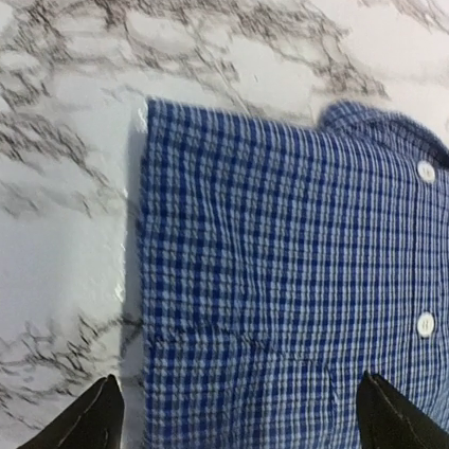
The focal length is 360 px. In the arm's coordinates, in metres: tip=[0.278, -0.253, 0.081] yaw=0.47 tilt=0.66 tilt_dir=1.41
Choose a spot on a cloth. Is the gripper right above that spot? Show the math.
Cloth: at (315, 270)
Going straight down, the gripper lands at: (188, 351)
Gap right in the picture ≈ 0.059 m
Gap up in the picture ≈ 0.032 m
Picture right, in the arm's axes = (cos(yaw), sin(yaw)) = (cos(0.47), sin(0.47)) = (0.892, 0.453)
Picture up, in the arm's axes = (-sin(yaw), cos(yaw)) = (-0.453, 0.892)
Move = gap right * picture right + gap up * picture up = 0.059 * (0.892, 0.453) + 0.032 * (-0.453, 0.892) = (0.038, 0.055) m
Target = tip + move = (0.278, -0.253) + (0.038, 0.055) = (0.316, -0.198) m
Length of the move = sqrt(0.038^2 + 0.055^2) = 0.067 m
Lined up (within 0.02 m)? 0.067 >= 0.02, so no
